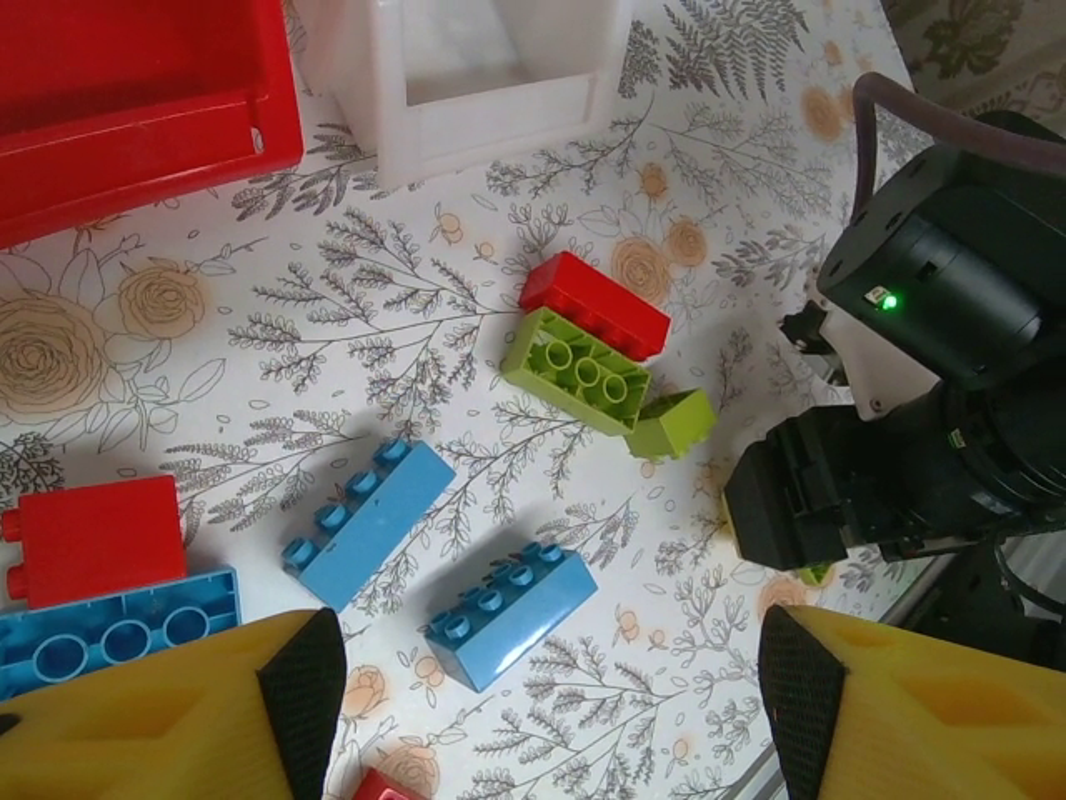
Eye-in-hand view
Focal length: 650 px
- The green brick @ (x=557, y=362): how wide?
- 35mm
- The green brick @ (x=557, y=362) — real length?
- 65mm
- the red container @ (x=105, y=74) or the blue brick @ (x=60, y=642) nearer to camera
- the blue brick
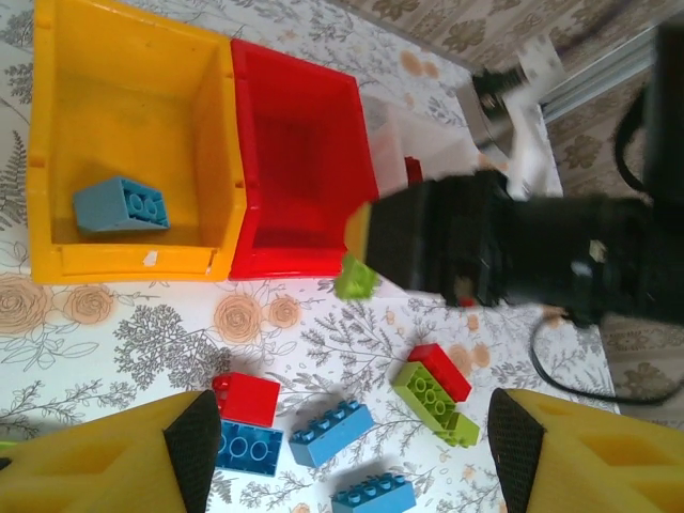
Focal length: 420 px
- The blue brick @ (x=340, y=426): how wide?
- 29mm
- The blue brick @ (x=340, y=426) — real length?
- 69mm
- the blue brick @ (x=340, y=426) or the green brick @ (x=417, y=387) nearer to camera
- the blue brick
